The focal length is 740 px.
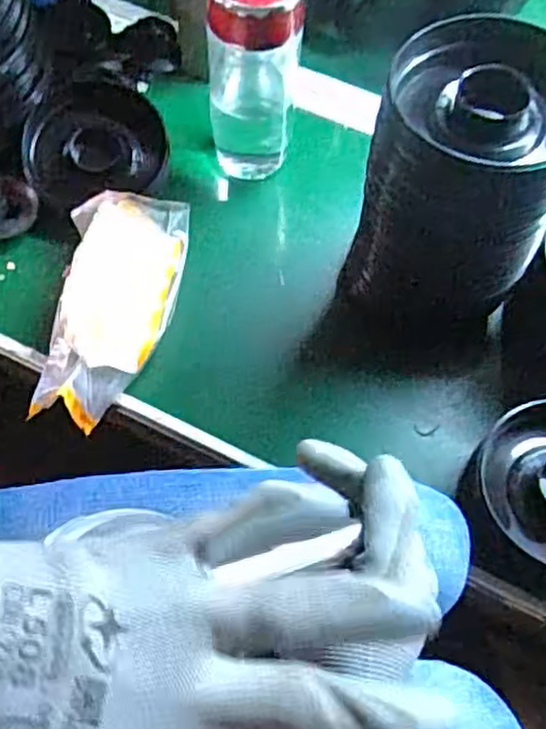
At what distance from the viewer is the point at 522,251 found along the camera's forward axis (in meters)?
0.50

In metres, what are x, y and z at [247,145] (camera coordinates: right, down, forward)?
(-0.023, -0.189, 0.657)

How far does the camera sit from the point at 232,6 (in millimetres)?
522

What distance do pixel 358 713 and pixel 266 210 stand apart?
0.52 metres

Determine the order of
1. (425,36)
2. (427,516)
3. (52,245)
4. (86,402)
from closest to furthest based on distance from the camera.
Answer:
(427,516)
(425,36)
(86,402)
(52,245)

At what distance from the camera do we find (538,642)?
67.1 centimetres

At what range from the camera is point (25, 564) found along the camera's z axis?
0.677 ft

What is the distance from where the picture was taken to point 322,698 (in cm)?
19.7

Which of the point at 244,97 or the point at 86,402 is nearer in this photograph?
the point at 86,402

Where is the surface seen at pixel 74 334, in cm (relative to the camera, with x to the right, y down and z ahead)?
(-14.5, -2.1, 53.5)

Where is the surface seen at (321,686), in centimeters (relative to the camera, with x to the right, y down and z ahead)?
(1.3, 8.9, 19.8)

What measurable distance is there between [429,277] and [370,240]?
0.05 meters

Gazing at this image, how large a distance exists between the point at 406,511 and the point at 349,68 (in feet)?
1.90

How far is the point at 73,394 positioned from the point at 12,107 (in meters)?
0.28

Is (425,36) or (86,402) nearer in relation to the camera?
(425,36)

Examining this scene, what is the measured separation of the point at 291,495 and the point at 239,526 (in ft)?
0.06

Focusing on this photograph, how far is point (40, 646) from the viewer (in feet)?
0.61

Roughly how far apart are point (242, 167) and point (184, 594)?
52.1 cm

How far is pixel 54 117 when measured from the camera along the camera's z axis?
65.2cm

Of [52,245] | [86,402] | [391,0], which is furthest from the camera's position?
[391,0]

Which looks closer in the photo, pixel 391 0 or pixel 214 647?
pixel 214 647

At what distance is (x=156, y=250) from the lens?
0.58 meters

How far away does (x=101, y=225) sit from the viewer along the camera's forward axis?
0.58 meters
